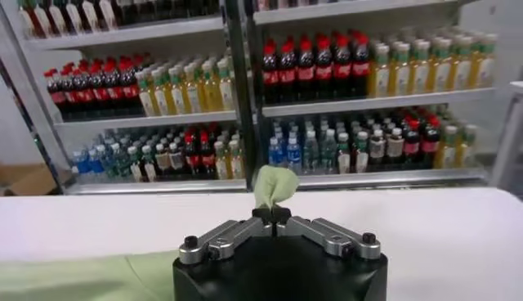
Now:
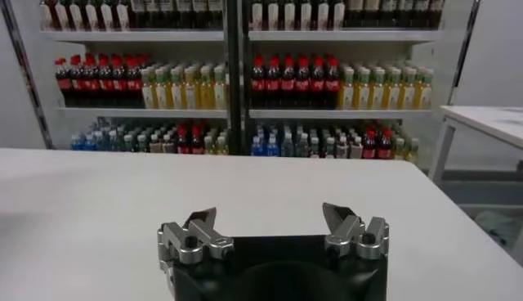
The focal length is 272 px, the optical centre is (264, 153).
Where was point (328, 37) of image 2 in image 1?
[350, 8]
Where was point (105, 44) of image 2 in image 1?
[98, 47]
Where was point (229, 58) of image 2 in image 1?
[232, 48]
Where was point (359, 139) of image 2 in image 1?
[398, 131]
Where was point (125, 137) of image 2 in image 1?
[129, 150]
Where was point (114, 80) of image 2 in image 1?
[109, 88]
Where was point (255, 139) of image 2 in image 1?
[272, 141]
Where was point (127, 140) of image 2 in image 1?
[131, 152]
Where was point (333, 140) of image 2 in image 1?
[365, 134]
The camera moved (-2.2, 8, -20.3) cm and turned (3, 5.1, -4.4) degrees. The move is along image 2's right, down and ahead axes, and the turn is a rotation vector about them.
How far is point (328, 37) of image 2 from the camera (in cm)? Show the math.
In image 1: (350, 8)
Lens distortion: small
With the camera's turn undone = (350, 8) rotated by (-3, -5.1, 4.4) degrees = (332, 35)
Parallax in x = 332 - 328 = 4 px, too small to triangulate
Estimated depth: about 123.0 cm
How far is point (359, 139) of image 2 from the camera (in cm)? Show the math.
In image 1: (398, 131)
Lens distortion: small
With the camera's turn undone = (398, 131) rotated by (-3, -5.1, 4.4) degrees = (370, 155)
Parallax in y = 155 - 139 = 16 px
Pixels from centre = 155 - 153 = 2 px
Depth = (focal length * move down - pixels from centre * move ahead) / parallax = (272 * 8 - 2 * (-20.3)) / 16 = (2176 - (-40.6)) / 16 = 2216.6 / 16 = 138.5 cm
